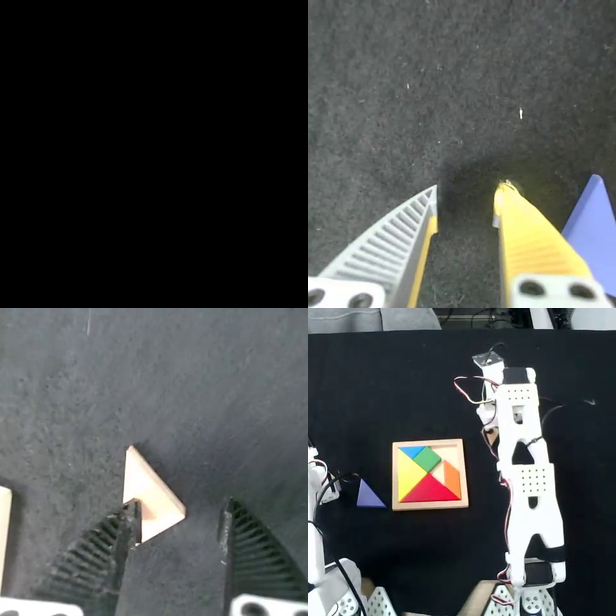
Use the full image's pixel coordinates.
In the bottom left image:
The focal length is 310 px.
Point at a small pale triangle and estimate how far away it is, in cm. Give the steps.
Position in the image: (150, 495)
Edge pixels: (125, 458), (166, 528)
Size in the image = sqrt((166 - 125)^2 + (528 - 458)^2) = 81 px
Physical size ≈ 3.3 cm
Distance = focal length * physical size / size in the image = 310 * 3.3 / 81 = 12.6 cm
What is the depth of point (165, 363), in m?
0.104
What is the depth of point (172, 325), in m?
0.099
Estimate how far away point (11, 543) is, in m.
0.138
